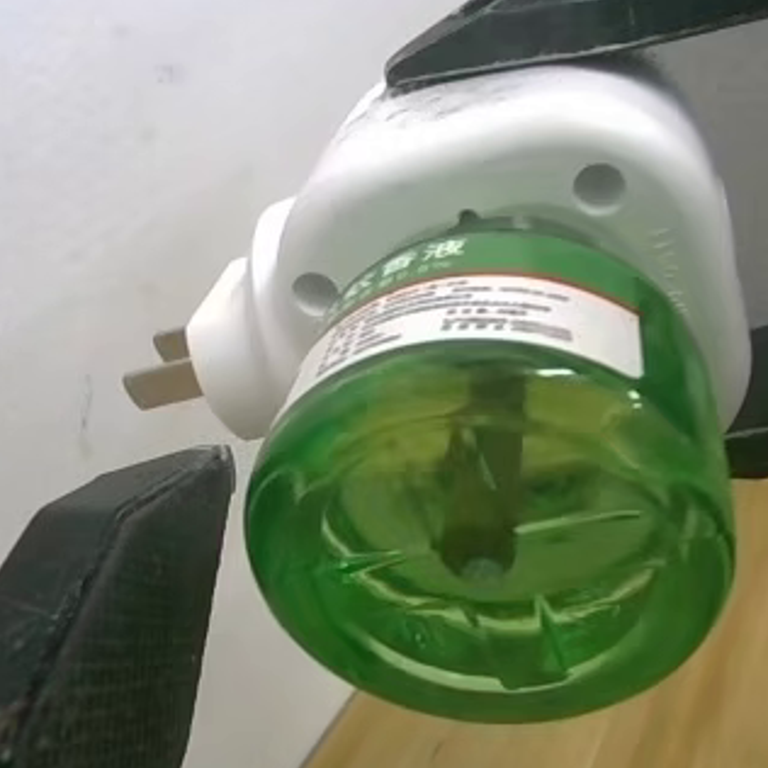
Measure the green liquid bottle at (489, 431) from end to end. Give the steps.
Real size ≈ 4.8 cm
Edges: (489, 232), (489, 720)
Size in the image = 720 - 232 = 488 px
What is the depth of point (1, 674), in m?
0.06
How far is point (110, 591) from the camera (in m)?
0.07
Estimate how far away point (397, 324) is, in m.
0.09
